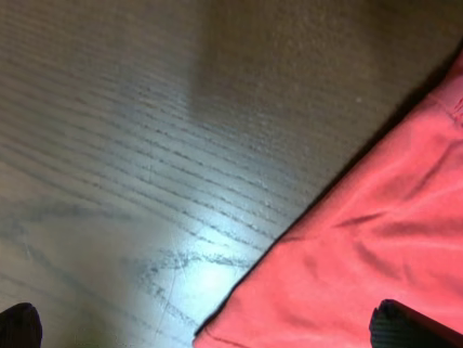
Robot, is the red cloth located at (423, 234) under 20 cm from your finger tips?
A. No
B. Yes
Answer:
B
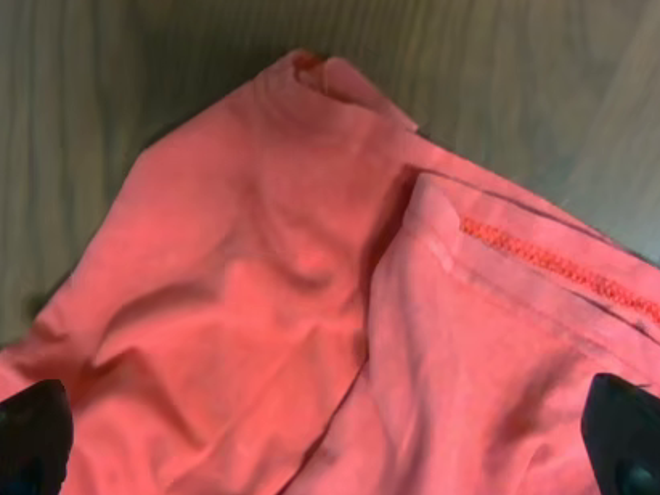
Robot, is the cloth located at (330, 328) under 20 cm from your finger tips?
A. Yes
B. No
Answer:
A
